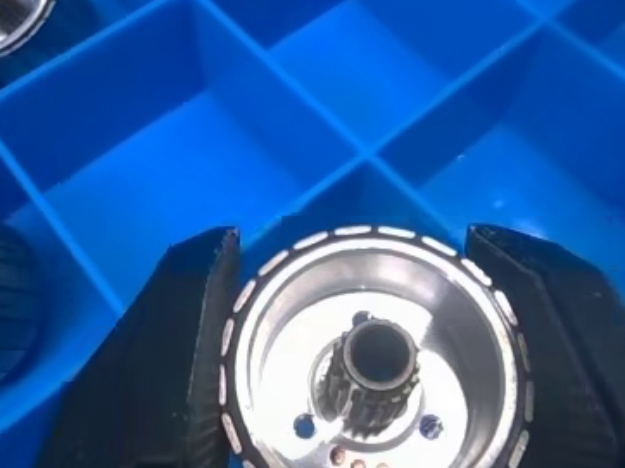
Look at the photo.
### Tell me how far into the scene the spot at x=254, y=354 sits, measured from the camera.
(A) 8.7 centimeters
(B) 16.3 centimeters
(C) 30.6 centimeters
A

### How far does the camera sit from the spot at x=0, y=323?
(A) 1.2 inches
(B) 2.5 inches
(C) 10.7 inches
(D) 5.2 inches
D

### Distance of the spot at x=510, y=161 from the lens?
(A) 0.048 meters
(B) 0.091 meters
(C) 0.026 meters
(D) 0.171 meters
D

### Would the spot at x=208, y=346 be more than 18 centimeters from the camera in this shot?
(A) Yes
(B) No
B

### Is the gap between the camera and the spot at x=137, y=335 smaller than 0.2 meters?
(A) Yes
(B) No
A

